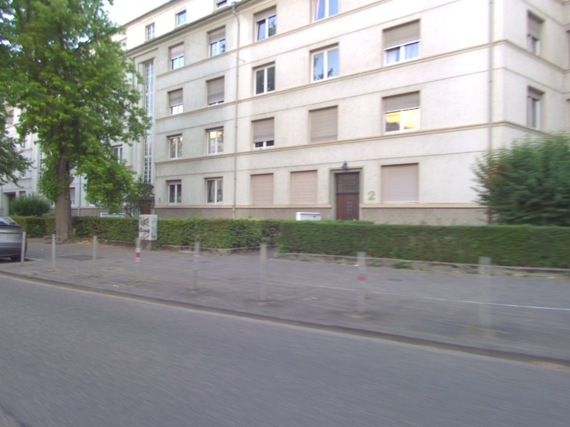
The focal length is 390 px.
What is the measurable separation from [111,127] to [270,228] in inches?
358

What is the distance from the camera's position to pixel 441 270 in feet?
33.0

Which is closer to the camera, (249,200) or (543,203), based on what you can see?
(543,203)

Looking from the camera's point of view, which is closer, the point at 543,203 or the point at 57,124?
the point at 543,203

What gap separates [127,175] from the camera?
18.0 metres

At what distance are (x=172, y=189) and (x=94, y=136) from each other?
8.63 metres

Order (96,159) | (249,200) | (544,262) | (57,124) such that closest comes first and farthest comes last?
(544,262) → (57,124) → (96,159) → (249,200)

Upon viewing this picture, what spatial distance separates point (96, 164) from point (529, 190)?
1641 centimetres

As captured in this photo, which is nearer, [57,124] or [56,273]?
[56,273]

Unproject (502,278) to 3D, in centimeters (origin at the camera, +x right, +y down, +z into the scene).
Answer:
(474, 138, 906)

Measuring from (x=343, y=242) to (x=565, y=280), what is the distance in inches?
194

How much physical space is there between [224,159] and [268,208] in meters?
4.39

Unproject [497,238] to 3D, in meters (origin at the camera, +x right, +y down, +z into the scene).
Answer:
(5.04, 0.57, 9.84)

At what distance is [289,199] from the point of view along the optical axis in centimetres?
2024

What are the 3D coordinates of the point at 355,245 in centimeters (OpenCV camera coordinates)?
(193, 88, 1106)

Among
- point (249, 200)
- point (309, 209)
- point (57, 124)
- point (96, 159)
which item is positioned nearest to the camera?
point (57, 124)

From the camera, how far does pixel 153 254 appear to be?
13.6 meters

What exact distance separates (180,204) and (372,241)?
55.3 feet

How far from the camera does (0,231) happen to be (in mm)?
11163

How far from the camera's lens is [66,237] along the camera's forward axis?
682 inches

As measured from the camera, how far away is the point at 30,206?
28767 mm

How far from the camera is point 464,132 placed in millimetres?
15897

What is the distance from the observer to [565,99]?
60.1 feet
